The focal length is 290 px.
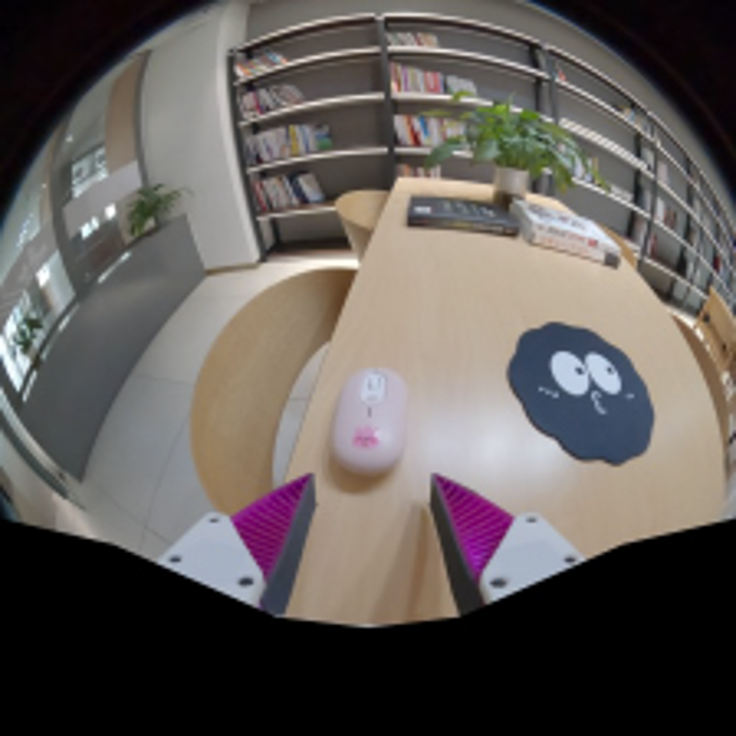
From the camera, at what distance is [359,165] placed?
1.76 metres

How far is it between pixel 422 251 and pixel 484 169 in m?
1.81

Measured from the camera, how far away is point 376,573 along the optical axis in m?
0.16

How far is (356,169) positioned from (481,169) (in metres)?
0.93

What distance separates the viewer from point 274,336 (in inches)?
18.57

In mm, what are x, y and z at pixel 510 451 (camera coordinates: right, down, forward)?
(123, 73, 219)

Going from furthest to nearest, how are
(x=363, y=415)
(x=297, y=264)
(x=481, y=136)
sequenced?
(x=297, y=264) → (x=481, y=136) → (x=363, y=415)

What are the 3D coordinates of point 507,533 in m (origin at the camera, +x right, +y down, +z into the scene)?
(0.053, 0.063, 0.086)

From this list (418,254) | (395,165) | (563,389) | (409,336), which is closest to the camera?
(563,389)

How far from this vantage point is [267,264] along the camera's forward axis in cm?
220.7

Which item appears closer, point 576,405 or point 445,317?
point 576,405

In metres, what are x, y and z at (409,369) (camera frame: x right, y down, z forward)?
(0.041, 0.003, 0.291)

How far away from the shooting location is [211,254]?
210.2cm

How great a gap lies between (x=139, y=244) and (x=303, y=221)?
4.635 ft

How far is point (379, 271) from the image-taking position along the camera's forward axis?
431 millimetres

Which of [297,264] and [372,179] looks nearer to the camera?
[372,179]

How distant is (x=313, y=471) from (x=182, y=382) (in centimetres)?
154.1

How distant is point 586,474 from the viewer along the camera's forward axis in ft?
0.62

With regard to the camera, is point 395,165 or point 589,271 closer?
point 589,271

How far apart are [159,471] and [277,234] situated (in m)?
2.15

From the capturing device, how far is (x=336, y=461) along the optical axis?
0.751ft

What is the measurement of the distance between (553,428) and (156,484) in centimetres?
147.4

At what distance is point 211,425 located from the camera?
317 millimetres
